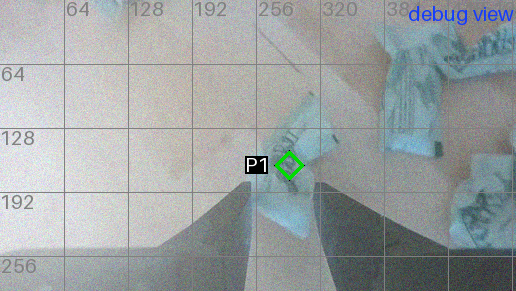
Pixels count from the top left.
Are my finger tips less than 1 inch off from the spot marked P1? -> yes
